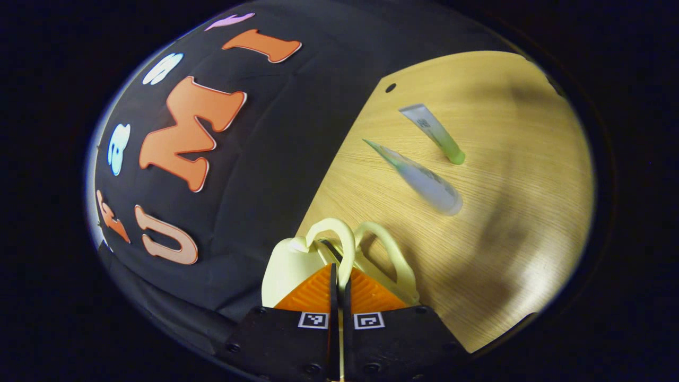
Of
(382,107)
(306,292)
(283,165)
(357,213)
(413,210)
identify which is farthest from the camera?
(283,165)

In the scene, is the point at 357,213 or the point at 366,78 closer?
the point at 357,213

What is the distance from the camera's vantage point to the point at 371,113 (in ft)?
1.624

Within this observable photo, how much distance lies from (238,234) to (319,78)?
2.373ft

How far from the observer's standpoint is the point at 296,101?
482 mm

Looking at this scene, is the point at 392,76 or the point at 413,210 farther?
the point at 392,76

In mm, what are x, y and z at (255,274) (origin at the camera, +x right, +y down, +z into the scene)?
(-379, 411, 623)

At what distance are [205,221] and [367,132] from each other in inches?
25.80

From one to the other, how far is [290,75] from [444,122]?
0.518 m

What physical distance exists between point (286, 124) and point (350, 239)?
0.511 m

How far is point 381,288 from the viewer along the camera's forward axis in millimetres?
99

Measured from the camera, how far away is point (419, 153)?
0.270 metres

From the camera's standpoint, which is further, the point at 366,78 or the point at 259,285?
the point at 259,285

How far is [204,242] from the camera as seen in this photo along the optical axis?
0.486 meters

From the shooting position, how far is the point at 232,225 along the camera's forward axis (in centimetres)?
52.3

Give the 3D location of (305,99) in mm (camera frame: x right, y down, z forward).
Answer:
(-116, -369, 492)

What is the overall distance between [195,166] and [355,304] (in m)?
0.607

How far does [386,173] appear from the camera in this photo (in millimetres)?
338

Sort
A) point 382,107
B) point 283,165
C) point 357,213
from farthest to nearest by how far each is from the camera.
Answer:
point 283,165 > point 382,107 > point 357,213

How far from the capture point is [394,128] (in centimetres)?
36.1

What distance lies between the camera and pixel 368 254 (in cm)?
28.7

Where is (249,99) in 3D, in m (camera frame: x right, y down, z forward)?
(-0.287, -0.344, 0.408)

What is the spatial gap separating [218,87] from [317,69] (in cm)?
35.6
